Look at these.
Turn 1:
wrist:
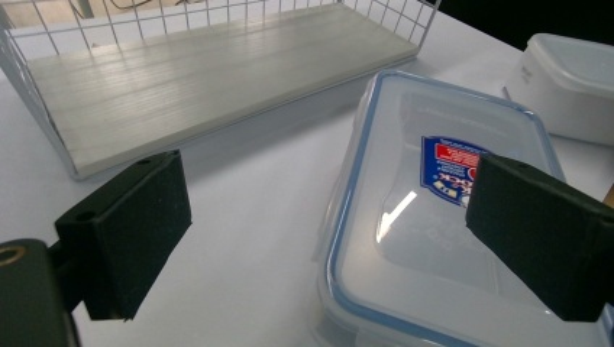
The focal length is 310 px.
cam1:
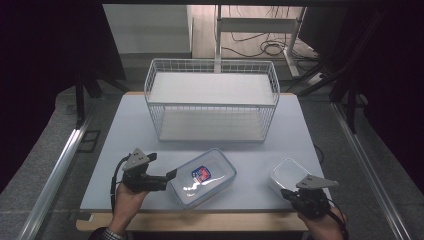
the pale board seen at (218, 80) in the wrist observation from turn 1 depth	291 millimetres
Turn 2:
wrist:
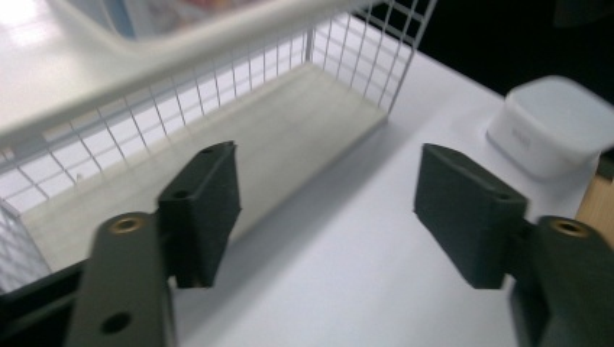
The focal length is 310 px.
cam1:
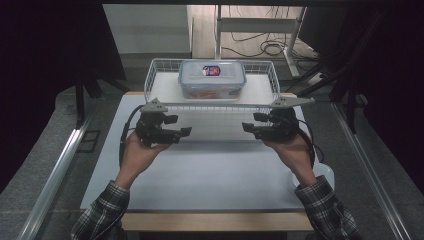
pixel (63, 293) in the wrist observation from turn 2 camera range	67 millimetres
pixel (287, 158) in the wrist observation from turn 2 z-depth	353 millimetres
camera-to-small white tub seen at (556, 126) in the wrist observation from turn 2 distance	367 millimetres
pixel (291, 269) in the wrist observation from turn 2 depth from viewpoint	294 millimetres
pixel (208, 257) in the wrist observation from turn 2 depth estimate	83 millimetres
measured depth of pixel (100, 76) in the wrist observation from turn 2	127 millimetres
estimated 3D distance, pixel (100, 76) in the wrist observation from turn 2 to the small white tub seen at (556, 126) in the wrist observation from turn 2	450 millimetres
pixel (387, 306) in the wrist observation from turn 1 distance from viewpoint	123 millimetres
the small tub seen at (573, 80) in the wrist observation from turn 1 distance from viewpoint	290 millimetres
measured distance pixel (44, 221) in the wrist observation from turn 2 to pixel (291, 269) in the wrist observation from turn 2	228 millimetres
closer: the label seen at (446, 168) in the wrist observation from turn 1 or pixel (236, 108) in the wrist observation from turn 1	the label seen at (446, 168) in the wrist observation from turn 1
